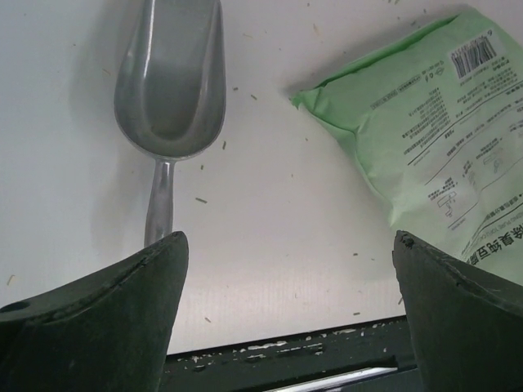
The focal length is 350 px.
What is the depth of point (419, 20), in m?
0.391
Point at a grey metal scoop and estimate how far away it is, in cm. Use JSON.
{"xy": [170, 93], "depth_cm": 29.9}
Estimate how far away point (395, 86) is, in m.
0.319
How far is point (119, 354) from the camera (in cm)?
9.0
